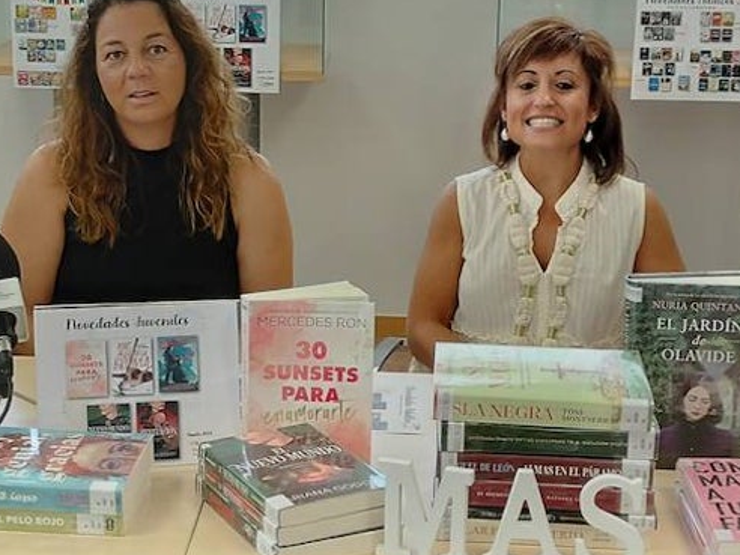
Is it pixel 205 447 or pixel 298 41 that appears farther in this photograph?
pixel 298 41

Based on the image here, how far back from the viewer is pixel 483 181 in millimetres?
2666

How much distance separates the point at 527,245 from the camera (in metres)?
2.61

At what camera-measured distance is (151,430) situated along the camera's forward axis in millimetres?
1883

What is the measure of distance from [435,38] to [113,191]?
95.7 inches

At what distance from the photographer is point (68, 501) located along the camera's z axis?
5.51 ft

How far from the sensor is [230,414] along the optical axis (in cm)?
190

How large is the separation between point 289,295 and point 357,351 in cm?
10

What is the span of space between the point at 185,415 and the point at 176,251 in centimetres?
79

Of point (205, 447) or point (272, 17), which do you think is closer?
point (205, 447)

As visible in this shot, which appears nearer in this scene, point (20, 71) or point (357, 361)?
point (357, 361)

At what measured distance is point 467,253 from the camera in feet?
8.67

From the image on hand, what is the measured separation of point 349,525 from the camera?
5.44 feet

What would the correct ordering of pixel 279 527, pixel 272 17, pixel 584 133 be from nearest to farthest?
pixel 279 527 < pixel 584 133 < pixel 272 17

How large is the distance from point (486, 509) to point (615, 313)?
98cm

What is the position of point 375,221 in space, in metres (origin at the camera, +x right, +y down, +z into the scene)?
(0.02, -0.18, 5.05)

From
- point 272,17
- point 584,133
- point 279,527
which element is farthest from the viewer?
point 272,17

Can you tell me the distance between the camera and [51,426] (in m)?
1.87

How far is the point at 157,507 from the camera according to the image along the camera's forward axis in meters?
1.77

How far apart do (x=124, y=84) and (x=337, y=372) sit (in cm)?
97

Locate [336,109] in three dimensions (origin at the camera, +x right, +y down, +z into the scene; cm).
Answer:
(-11, -54, 496)

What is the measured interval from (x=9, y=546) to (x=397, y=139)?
343 cm

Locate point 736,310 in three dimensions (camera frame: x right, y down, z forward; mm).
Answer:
(418, 38, 1807)
